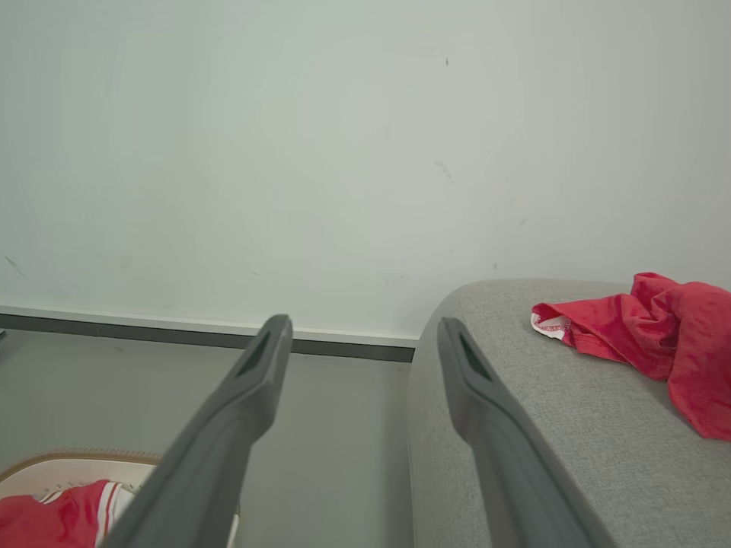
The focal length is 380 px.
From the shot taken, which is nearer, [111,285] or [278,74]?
[278,74]

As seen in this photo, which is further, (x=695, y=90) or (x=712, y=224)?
(x=712, y=224)

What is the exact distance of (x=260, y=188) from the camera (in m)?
0.695

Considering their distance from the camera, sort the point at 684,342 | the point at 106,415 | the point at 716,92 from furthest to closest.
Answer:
the point at 106,415, the point at 716,92, the point at 684,342

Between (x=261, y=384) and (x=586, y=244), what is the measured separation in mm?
768

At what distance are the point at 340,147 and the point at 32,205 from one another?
0.632 meters

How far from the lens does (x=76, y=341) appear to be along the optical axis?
0.841 m

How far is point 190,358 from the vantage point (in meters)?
0.820

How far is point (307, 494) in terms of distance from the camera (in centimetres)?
55.2

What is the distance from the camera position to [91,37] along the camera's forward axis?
603 millimetres

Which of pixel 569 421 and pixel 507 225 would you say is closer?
pixel 569 421

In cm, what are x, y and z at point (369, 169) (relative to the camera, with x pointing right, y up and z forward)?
(0.5, 18.4, 67.0)

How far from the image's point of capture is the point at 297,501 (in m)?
0.540

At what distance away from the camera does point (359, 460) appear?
2.001ft

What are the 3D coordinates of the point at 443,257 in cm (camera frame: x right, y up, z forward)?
(15.0, 3.2, 73.2)

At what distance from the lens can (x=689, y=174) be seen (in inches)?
25.00

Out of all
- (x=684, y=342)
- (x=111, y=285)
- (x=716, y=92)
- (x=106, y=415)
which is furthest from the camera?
(x=111, y=285)

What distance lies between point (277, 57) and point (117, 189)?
0.391m

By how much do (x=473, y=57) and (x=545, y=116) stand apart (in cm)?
15.1

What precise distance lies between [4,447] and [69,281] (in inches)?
14.12

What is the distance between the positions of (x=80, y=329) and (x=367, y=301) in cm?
67.7

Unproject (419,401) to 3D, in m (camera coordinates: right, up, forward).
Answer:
(0.064, -0.156, 0.446)

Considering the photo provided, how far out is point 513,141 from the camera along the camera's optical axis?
63.5 centimetres
